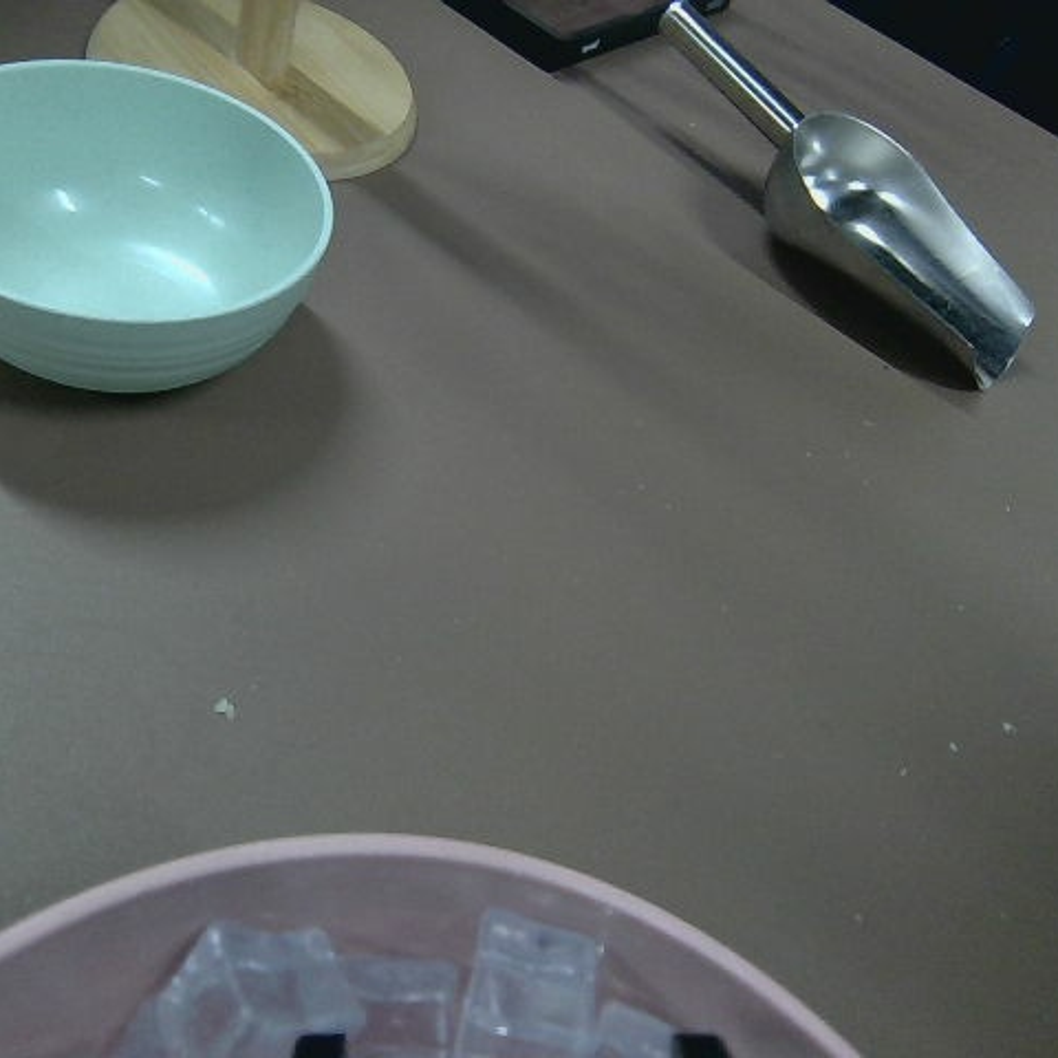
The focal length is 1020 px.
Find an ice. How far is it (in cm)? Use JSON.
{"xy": [530, 1003], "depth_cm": 16.7}
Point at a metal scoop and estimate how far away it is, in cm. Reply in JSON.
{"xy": [851, 199], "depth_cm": 49.2}
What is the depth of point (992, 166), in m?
0.626
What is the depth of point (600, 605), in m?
0.328
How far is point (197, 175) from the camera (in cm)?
36.4
